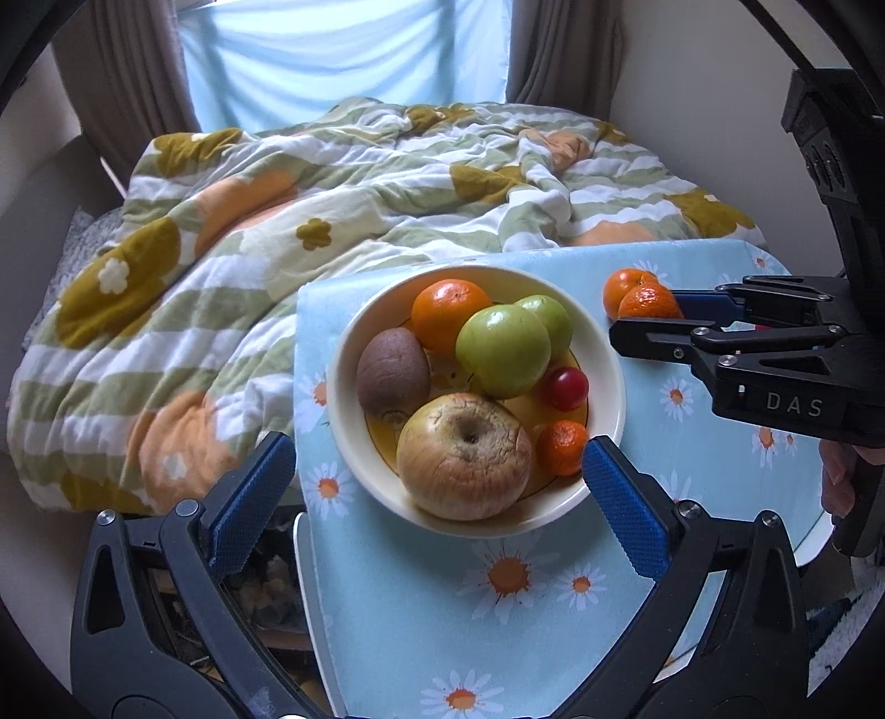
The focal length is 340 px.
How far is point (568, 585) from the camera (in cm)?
16.7
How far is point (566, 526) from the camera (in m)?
0.191
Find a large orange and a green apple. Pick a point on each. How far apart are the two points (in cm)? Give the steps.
Large orange: at (628, 278), depth ≈ 25.6 cm
Green apple: at (502, 345), depth ≈ 17.7 cm
Difference in the image plane ≈ 13.9 cm
Depth difference = 25.6 - 17.7 = 7.9 cm
Distance = √(difference in the image plane² + depth difference²) = √(13.9² + 7.9²) = 16.0 cm
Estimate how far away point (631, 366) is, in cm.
25.8
